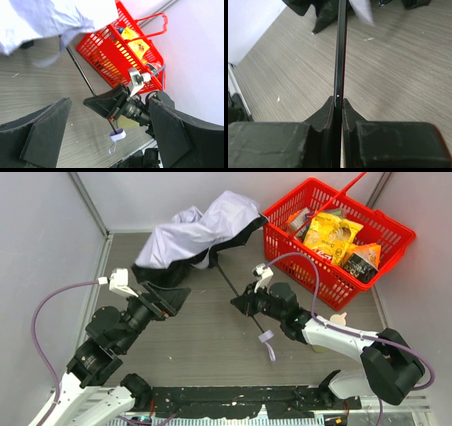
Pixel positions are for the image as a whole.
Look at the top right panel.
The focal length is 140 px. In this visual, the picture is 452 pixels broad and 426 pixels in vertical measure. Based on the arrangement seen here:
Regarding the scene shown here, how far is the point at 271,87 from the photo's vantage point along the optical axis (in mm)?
415

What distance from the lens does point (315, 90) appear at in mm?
342

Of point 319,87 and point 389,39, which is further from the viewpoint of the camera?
point 319,87

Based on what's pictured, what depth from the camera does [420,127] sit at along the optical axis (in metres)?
0.034

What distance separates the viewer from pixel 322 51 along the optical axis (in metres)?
0.379

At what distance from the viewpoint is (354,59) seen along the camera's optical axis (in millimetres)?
325

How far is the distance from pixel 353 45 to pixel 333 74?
87 millimetres

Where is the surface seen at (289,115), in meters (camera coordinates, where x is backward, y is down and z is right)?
(-0.349, 0.080, -0.131)

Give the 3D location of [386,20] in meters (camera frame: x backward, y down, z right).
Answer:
(-0.327, -0.153, 0.109)

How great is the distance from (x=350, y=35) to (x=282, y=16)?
13.66 inches

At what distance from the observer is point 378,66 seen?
0.294 metres

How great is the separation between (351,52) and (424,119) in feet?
0.680

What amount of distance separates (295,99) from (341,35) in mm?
279

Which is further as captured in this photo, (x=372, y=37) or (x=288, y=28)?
(x=288, y=28)

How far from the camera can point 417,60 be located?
0.264 metres

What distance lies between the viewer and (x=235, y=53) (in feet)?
1.941

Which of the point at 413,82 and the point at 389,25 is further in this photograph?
the point at 389,25
